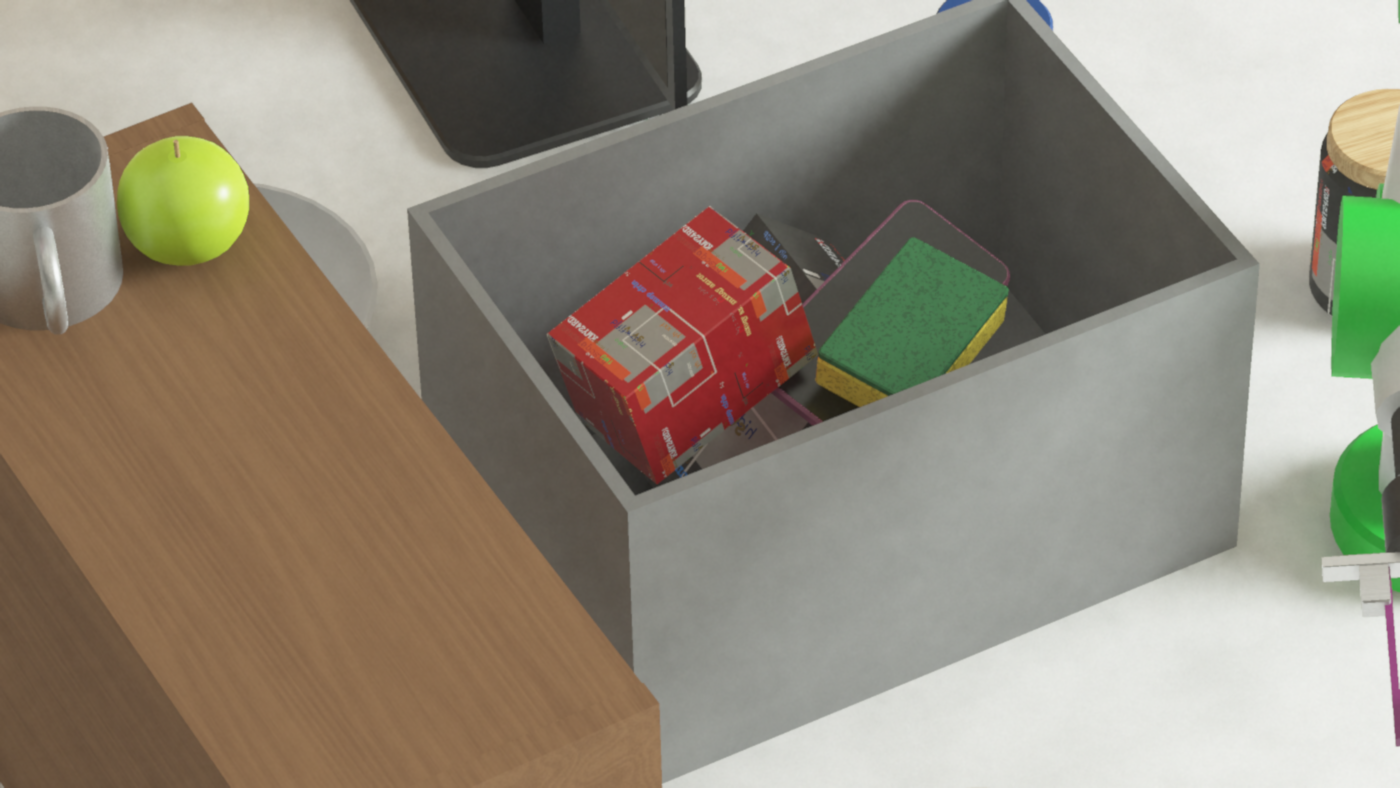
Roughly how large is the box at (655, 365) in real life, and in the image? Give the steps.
Actual size ≈ 14.2 cm
Edge pixels: (584, 423), (783, 263)
Size in pixels = sqrt((783 - 584)^2 + (423 - 263)^2) = 255 px
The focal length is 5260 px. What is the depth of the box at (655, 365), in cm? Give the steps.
Depth = focal length * actual size / size in pixels = 5260 * 14.2 / 255 = 292.9 cm
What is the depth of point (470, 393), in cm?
286.1
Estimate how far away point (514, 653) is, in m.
2.46
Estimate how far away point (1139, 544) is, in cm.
291.5
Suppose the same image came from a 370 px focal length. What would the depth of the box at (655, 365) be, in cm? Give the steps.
Depth = focal length * actual size / size in pixels = 370 * 14.2 / 255 = 20.6 cm
